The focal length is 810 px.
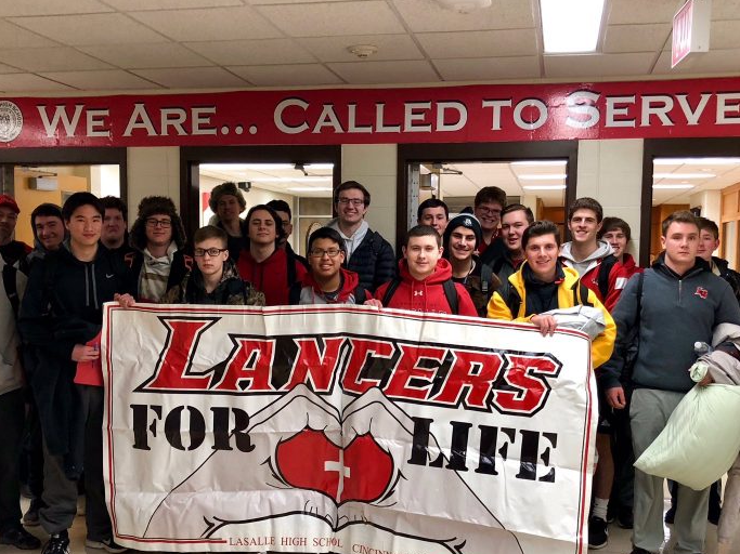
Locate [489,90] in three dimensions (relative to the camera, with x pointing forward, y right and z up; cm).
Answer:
(534, 77, 120)

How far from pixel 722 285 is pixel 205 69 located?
128 inches

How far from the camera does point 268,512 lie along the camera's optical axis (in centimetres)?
365

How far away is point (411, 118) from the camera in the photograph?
5453 mm

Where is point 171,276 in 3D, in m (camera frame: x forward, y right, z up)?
(4.08, -1.00, 0.00)

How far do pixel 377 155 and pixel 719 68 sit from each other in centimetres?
214

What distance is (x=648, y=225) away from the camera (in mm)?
5110

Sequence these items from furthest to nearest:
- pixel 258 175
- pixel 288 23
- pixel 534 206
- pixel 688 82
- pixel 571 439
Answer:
pixel 534 206 → pixel 258 175 → pixel 688 82 → pixel 288 23 → pixel 571 439

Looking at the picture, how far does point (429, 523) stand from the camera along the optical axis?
11.5 ft

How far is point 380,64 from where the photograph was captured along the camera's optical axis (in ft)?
16.2

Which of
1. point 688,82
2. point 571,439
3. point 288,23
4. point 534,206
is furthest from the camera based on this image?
point 534,206

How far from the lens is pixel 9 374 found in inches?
150

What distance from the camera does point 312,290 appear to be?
394 centimetres

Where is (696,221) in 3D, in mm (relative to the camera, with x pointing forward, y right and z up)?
(3775, 1496, 253)

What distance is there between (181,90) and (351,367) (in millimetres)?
2953

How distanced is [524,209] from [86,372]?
8.29ft

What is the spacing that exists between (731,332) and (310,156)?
3.00 m

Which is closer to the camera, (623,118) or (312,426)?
(312,426)

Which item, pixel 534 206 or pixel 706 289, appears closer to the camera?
pixel 706 289

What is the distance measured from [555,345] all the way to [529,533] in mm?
800

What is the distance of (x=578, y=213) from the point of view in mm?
4408

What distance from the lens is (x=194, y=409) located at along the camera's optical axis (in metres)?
3.73
